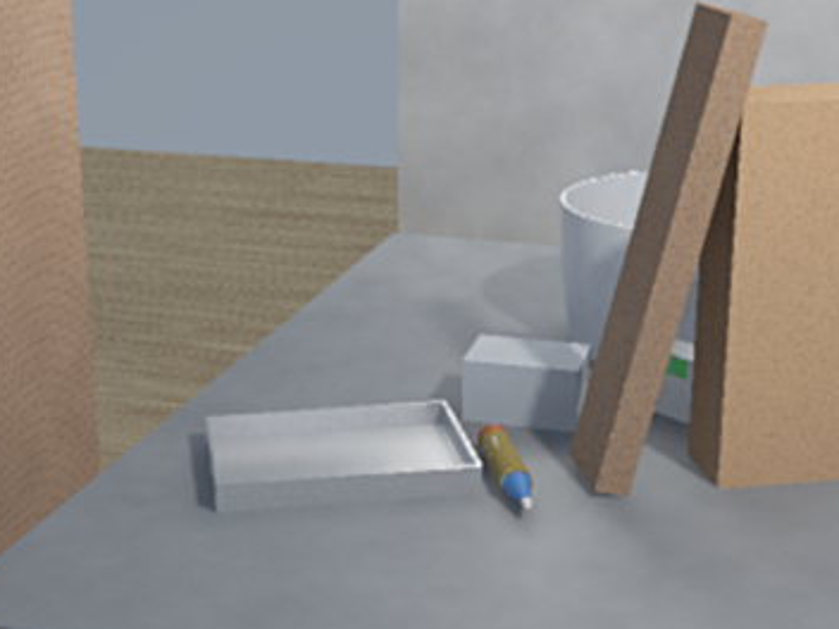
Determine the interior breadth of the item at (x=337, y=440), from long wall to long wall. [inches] 3.6 inches
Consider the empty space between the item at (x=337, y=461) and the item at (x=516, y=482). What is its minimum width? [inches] 0.3 inches
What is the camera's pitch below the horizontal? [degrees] 18°
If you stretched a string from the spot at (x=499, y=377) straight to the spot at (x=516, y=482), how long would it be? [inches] 4.4 inches
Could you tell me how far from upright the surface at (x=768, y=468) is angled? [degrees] 0°
